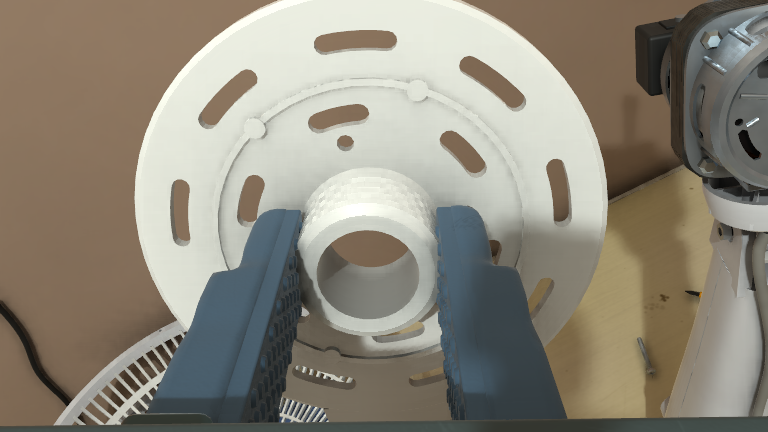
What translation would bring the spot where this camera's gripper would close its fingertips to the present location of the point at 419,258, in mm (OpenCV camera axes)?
(11, 3, -16)

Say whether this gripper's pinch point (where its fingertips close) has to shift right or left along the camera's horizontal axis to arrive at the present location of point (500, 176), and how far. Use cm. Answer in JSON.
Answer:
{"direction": "right", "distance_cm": 3.1}

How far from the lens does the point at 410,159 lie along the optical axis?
160 mm

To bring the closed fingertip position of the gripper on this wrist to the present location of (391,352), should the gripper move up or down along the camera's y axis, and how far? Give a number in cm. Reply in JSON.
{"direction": "down", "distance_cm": 3.1}

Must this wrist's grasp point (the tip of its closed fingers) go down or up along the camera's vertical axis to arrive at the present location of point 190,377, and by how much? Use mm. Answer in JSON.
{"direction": "down", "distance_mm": 18}

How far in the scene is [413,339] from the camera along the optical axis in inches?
7.18

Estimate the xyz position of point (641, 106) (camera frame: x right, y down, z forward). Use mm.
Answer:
(302, -128, 788)

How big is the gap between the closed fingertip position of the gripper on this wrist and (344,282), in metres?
0.01

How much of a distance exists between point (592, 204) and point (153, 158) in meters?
0.11

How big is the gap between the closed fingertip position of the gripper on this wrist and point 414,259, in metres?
0.01

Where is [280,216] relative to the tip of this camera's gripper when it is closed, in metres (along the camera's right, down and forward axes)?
(-0.020, -0.007, -0.009)

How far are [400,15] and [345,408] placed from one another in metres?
0.11

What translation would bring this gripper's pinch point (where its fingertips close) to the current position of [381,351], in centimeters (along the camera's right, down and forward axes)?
(0.3, 3.0, 2.0)

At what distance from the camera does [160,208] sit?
166 mm

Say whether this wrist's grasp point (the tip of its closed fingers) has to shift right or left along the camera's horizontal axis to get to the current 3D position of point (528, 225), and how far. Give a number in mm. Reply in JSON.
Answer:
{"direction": "right", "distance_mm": 39}

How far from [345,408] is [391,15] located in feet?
0.36

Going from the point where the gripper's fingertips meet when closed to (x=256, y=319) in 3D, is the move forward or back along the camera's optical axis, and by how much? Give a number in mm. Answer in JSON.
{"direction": "back", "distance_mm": 46}

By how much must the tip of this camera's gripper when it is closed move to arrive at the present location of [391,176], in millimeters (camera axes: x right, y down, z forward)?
(5, -16, -3)

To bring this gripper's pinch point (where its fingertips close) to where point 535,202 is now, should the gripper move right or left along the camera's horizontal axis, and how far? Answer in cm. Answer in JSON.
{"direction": "right", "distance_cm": 4.0}

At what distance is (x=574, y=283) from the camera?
17.4cm
